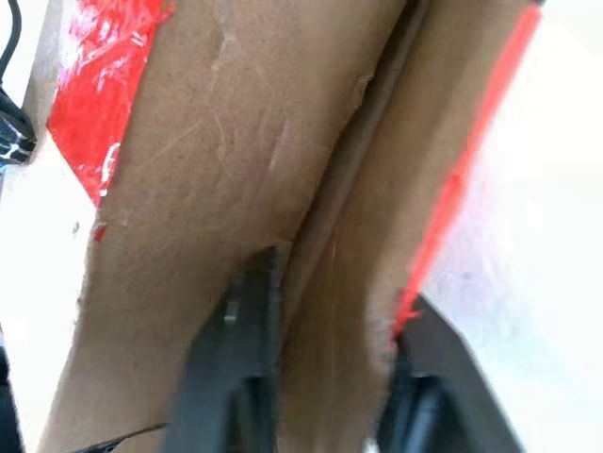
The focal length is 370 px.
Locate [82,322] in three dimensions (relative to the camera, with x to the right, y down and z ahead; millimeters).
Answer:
(-41, 19, 71)

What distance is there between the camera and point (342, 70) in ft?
0.270

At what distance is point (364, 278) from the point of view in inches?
2.69

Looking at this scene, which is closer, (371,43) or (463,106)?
(463,106)

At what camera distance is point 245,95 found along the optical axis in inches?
2.86

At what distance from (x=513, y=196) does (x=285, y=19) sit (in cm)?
6.7

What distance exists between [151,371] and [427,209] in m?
0.069

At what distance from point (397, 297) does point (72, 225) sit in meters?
0.062

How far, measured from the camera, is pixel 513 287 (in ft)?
0.291

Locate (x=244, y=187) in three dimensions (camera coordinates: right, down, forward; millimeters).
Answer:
(-11, -8, 80)

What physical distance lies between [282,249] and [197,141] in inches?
1.43

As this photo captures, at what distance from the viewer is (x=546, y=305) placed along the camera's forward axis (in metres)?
0.085

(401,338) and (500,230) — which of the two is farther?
(500,230)

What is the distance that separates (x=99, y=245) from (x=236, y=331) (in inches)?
1.13

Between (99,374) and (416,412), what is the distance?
0.211 ft

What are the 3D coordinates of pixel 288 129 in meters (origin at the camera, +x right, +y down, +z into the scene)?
(-0.002, -0.020, 0.078)

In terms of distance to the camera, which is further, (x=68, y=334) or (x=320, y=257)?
(x=320, y=257)

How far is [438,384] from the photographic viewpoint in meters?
0.059

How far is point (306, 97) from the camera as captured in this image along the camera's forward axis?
78mm

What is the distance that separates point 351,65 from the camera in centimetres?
8.4

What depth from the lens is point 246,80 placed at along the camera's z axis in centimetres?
7.1
